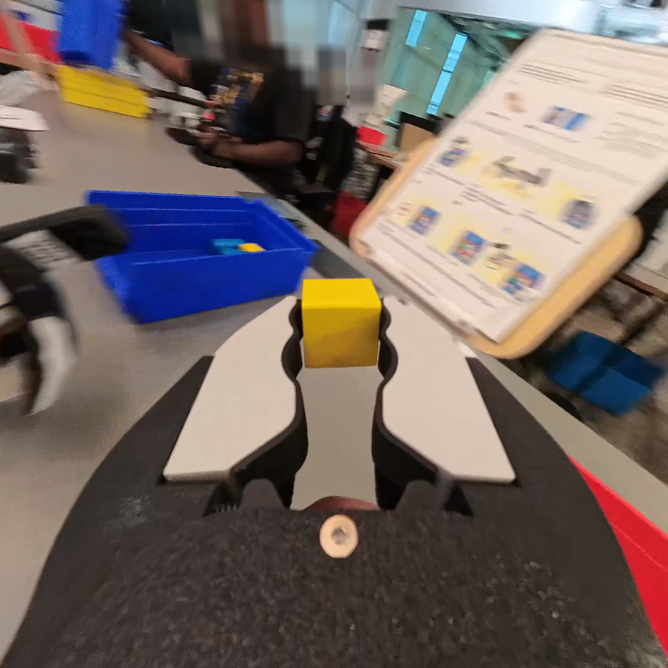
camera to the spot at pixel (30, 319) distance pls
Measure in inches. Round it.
The spot at pixel (30, 319) sits about 10 inches away.
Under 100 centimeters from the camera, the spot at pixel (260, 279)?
yes
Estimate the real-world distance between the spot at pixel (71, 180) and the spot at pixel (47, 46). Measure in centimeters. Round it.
I'd say 123 centimeters.
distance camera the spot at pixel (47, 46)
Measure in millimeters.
About 1320 millimeters.
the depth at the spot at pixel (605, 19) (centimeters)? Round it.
343 centimeters or so.
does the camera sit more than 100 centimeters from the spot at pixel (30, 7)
yes
